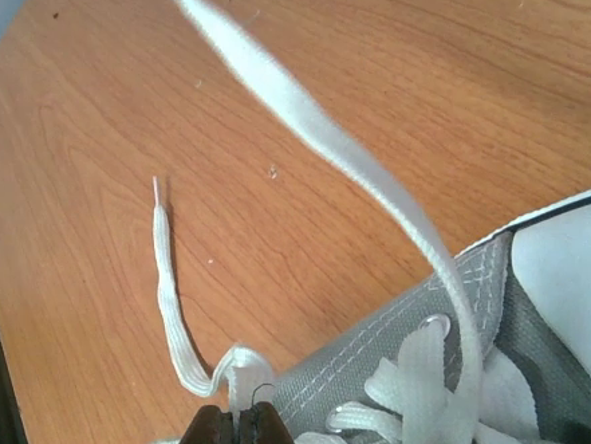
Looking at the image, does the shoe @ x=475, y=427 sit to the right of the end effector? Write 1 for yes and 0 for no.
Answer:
1
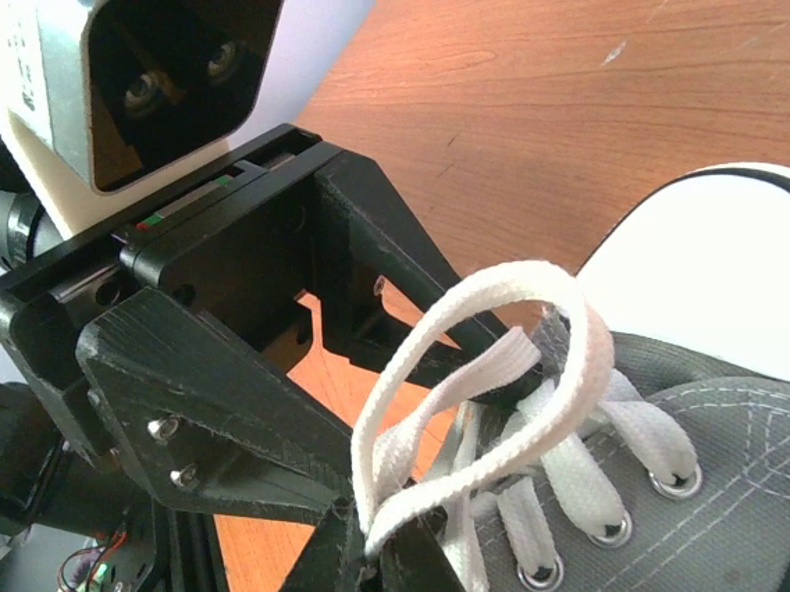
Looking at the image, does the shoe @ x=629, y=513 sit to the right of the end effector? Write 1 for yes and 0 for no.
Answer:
1
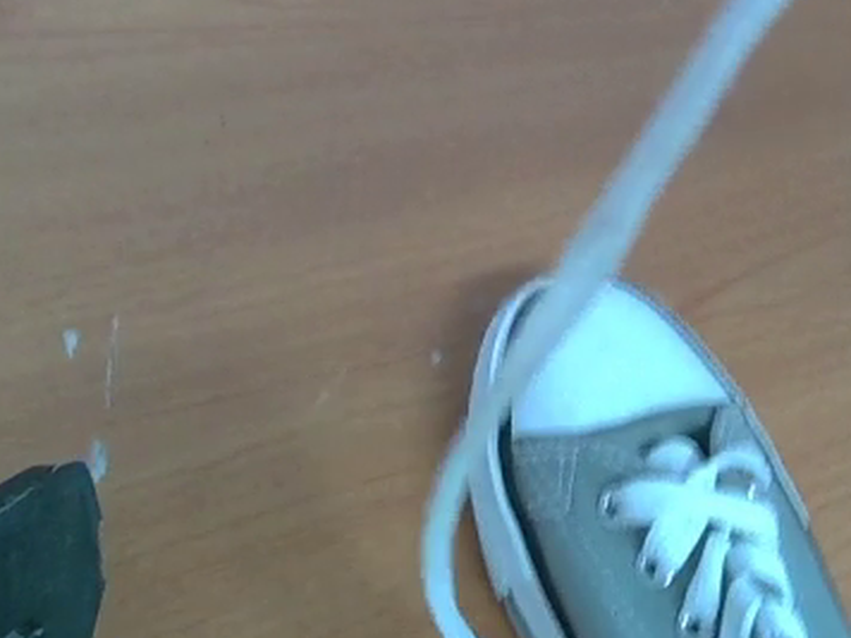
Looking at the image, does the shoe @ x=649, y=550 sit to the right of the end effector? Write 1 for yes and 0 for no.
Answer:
1
